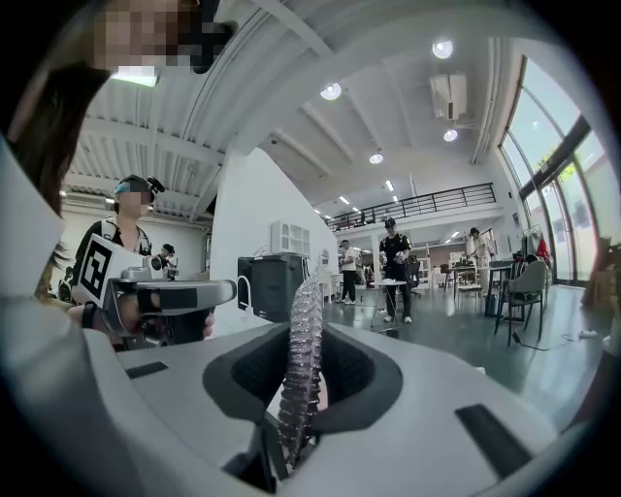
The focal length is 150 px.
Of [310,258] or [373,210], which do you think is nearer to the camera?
[310,258]

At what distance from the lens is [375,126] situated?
12.723ft

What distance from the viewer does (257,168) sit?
2668 millimetres

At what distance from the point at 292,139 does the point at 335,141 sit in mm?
1597

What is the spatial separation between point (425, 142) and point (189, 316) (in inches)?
285.03

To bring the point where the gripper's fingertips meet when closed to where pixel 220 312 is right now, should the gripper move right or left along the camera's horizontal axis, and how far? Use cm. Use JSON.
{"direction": "left", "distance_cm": 79.5}

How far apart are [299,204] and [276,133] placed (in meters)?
2.987

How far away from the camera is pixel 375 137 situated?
4.299 meters

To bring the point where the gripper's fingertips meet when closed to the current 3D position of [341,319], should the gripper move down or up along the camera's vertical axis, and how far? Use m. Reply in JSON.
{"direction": "down", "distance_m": 1.091}

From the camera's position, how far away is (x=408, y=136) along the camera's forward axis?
3.888 meters

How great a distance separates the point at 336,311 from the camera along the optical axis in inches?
111.20

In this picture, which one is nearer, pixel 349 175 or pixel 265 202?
pixel 265 202

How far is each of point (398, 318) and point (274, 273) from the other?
6.855ft

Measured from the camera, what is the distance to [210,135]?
1389 millimetres

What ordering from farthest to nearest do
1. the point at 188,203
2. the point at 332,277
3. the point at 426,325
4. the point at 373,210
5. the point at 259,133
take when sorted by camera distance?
the point at 373,210 > the point at 332,277 > the point at 188,203 > the point at 426,325 > the point at 259,133

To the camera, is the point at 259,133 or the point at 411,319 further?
the point at 411,319

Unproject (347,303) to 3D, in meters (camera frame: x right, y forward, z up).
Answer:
(1.010, 3.388, -1.276)

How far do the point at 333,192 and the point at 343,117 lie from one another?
3.241 metres

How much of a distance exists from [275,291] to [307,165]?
20.345 ft

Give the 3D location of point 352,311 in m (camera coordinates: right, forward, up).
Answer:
(0.922, 2.726, -1.197)

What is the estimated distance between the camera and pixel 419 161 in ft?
14.333

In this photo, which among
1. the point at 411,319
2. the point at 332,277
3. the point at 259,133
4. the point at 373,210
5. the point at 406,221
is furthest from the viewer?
the point at 373,210

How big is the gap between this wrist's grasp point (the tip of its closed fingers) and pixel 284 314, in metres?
1.335

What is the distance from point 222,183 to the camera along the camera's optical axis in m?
1.436

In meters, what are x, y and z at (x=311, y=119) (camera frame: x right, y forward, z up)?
(0.182, 3.884, 4.356)

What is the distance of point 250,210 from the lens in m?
2.447

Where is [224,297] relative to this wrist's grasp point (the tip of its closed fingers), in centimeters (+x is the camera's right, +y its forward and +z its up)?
(-8.3, 3.8, 0.2)
